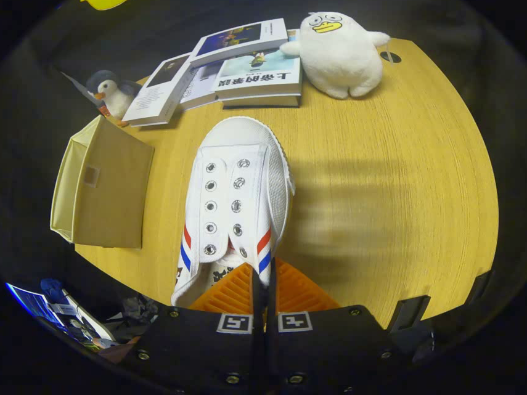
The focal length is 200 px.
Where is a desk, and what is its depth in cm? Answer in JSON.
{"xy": [388, 197], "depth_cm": 26.1}
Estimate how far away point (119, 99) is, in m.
0.438
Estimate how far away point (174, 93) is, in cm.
40.8
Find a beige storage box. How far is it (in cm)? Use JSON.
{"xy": [105, 188], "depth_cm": 29.5}
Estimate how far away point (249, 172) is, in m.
0.134
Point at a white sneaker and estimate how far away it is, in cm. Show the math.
Pixel: (236, 197)
Edges: (185, 207), (287, 221)
Size in pixels = sqrt((287 - 185)^2 + (221 - 207)^2) = 103 px
Actual size: about 7.3 cm
Distance from the camera = focal length * actual size / size in pixels = 200 * 7.3 / 103 = 14.2 cm
